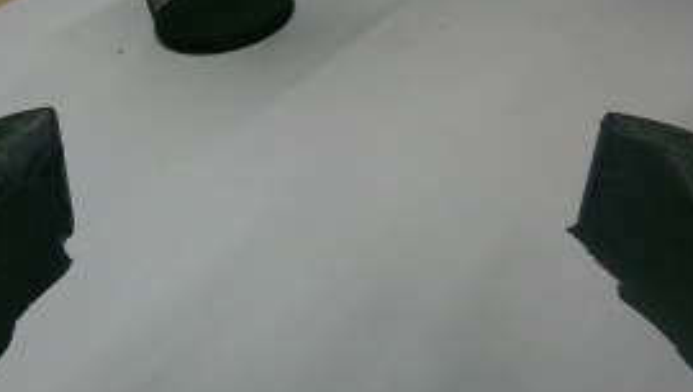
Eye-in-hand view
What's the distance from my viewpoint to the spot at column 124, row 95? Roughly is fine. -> 27 centimetres
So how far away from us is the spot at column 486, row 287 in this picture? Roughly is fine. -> 18 centimetres
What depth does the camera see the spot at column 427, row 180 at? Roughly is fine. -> 21 centimetres
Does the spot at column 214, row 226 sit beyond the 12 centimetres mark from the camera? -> Yes
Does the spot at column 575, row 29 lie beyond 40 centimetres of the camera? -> No
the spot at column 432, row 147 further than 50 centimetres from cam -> No
